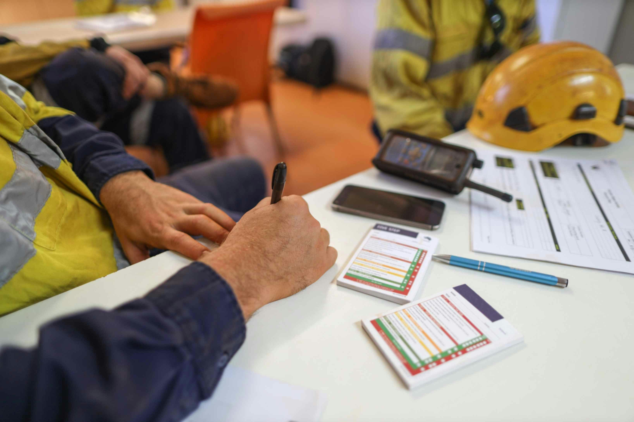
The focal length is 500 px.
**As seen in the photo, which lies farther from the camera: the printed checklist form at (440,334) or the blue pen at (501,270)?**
I'd go with the blue pen.

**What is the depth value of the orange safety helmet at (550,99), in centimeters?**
It's roughly 70.4 cm from the lens.

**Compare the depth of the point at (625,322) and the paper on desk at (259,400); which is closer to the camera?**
The paper on desk at (259,400) is closer.

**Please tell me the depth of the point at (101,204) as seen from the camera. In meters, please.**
Its depth is about 0.608 m.

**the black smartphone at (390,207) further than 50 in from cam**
no

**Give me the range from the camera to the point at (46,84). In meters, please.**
Its depth is about 0.832 m.

